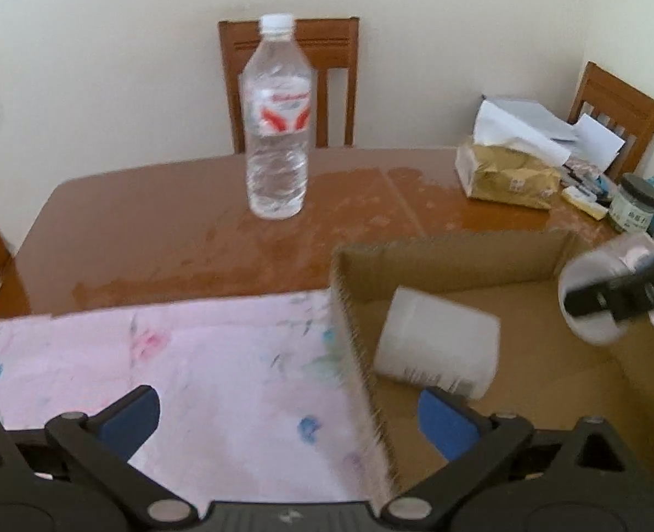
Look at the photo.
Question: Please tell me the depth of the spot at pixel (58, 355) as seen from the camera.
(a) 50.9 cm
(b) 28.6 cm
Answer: (b) 28.6 cm

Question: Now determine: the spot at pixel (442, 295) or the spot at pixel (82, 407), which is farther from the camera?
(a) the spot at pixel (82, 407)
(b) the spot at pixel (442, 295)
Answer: (b) the spot at pixel (442, 295)

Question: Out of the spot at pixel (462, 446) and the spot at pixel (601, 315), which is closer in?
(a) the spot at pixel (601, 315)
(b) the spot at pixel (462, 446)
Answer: (b) the spot at pixel (462, 446)

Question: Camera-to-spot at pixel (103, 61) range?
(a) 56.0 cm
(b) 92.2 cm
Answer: (b) 92.2 cm

